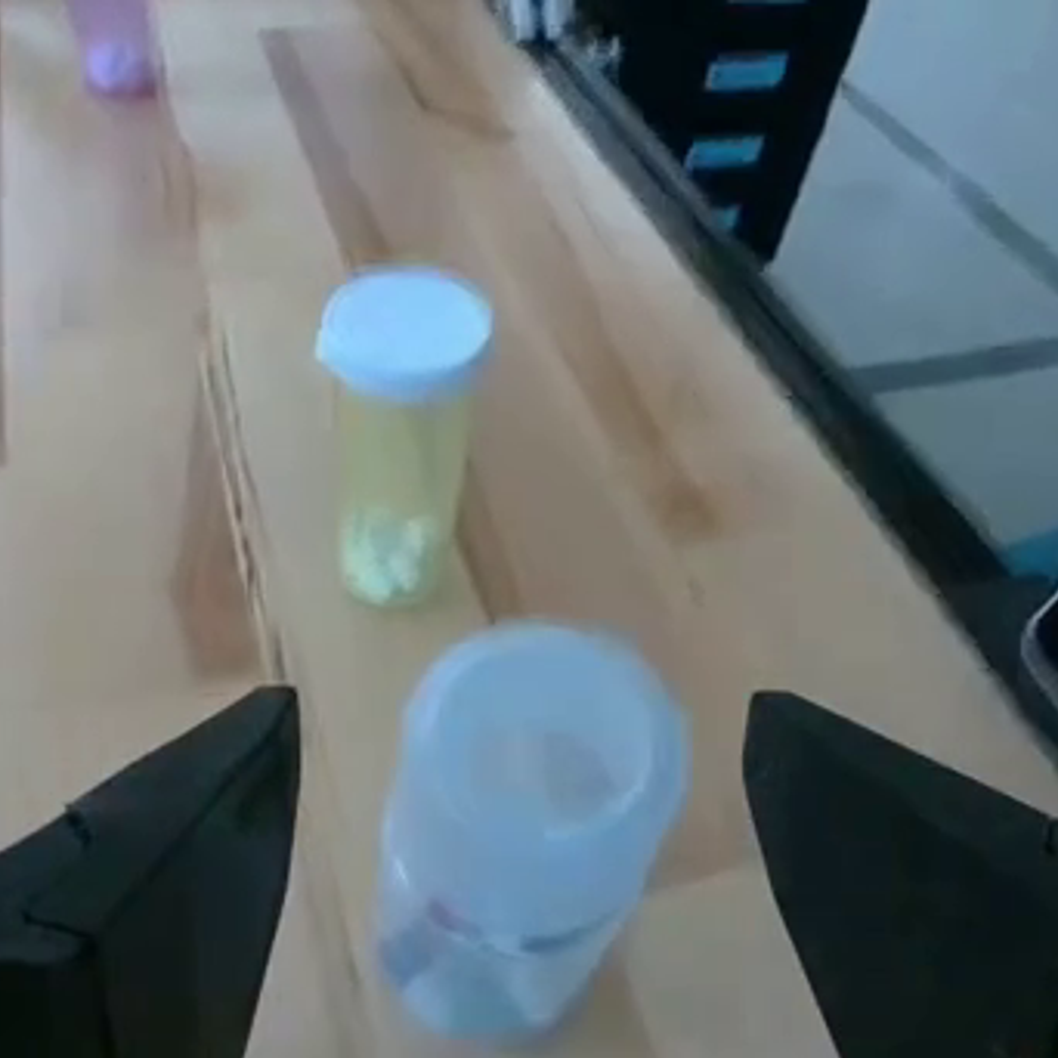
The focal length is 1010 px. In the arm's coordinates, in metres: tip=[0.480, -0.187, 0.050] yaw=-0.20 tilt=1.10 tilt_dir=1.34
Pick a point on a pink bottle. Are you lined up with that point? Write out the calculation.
Pink bottle: at (112, 47)
Spot straight below the gripper: (541, 759)
Gap right in the picture ≈ -0.116 m
Gap up in the picture ≈ 0.273 m
Picture right, in the arm's axes = (cos(yaw), sin(yaw)) = (cos(-0.20), sin(-0.20)) = (0.980, -0.199)
Picture up, in the arm's axes = (-sin(yaw), cos(yaw)) = (0.199, 0.980)
Move = gap right × picture right + gap up × picture up = -0.116 × (0.980, -0.199) + 0.273 × (0.199, 0.980) = (-0.059, 0.291) m
New position = tip + move = (0.480, -0.187) + (-0.059, 0.291) = (0.421, 0.104) m
Distance to move = √((-0.059)² + 0.291²) = 0.297 m
Lined up (within 0.02 m)? 0.297 ≥ 0.02, so no
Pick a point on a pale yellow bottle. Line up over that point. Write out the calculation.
Pale yellow bottle: at (406, 320)
Spot straight below the gripper: (541, 759)
Gap right in the picture ≈ -0.017 m
Gap up in the picture ≈ 0.074 m
Picture right, in the arm's axes = (cos(yaw), sin(yaw)) = (cos(-0.20), sin(-0.20)) = (0.980, -0.199)
Picture up, in the arm's axes = (-sin(yaw), cos(yaw)) = (0.199, 0.980)
Move = gap right × picture right + gap up × picture up = -0.017 × (0.980, -0.199) + 0.074 × (0.199, 0.980) = (-0.002, 0.076) m
New position = tip + move = (0.480, -0.187) + (-0.002, 0.076) = (0.478, -0.111) m
Distance to move = √((-0.002)² + 0.076²) = 0.076 m
Already lined up (within 0.02 m)? 0.076 ≥ 0.02, so no
